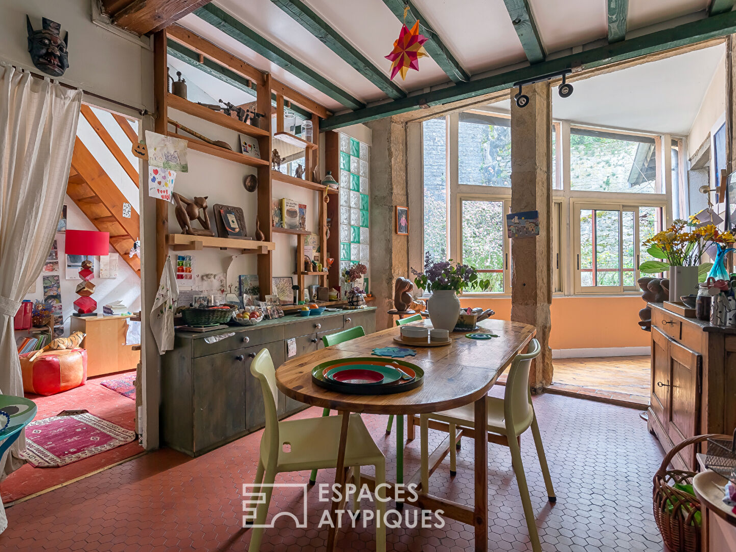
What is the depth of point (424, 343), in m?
2.150
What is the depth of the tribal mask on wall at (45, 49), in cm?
217.2
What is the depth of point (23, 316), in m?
4.496
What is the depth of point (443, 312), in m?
2.475
